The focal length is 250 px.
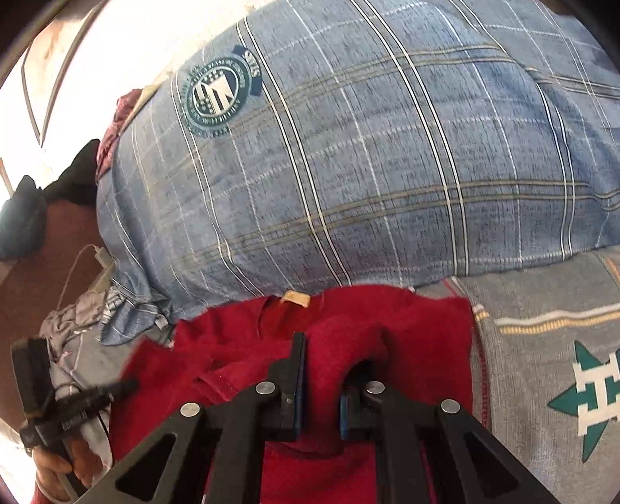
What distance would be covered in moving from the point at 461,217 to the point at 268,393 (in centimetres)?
24.6

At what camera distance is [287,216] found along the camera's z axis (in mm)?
298

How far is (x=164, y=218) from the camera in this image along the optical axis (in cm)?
38.8

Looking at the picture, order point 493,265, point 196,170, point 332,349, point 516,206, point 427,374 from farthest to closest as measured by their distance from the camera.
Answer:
point 196,170 > point 493,265 > point 516,206 > point 427,374 > point 332,349

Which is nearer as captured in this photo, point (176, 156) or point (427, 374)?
point (427, 374)

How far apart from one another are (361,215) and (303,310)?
5.53 inches

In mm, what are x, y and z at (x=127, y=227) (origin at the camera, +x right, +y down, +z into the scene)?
(-404, -64, 435)

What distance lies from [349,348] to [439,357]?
100 mm

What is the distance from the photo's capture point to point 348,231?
0.28m

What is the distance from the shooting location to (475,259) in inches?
9.14

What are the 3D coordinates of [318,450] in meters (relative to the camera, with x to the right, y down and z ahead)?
(0.003, 0.079, 0.075)

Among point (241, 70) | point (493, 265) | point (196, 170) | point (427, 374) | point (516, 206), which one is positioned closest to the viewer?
point (427, 374)

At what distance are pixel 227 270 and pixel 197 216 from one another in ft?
0.33

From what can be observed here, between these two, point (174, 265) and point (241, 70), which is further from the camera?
point (174, 265)

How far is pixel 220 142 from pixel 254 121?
0.06m

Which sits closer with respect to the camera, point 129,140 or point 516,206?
point 516,206

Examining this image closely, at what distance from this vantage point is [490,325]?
0.16 meters

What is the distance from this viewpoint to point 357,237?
27.6 centimetres

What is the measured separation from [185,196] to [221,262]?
127 millimetres

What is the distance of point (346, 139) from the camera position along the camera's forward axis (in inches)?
9.79

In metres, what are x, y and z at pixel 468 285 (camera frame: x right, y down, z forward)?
(0.170, 0.033, 0.223)

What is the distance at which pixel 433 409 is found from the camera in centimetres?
6.3

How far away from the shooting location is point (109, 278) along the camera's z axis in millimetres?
506
